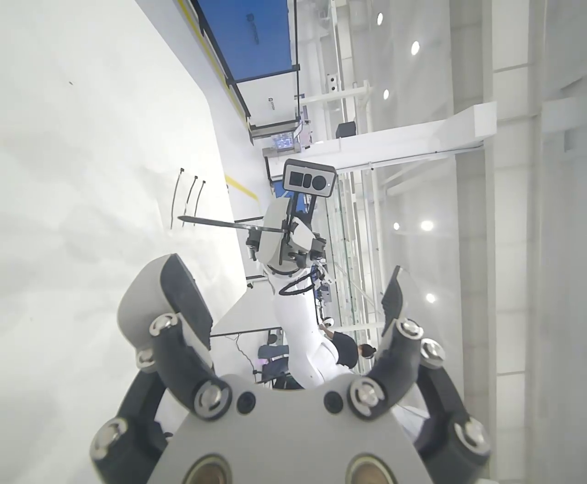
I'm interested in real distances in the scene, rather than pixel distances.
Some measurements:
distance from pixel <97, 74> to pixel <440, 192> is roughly 3.9 m
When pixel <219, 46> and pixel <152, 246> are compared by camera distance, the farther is pixel <219, 46>.
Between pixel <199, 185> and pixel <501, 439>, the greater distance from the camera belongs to pixel <501, 439>.
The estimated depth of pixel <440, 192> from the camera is 3.1 m.
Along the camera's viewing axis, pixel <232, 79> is 2.5 m out.
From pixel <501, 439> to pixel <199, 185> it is 4.6 m.
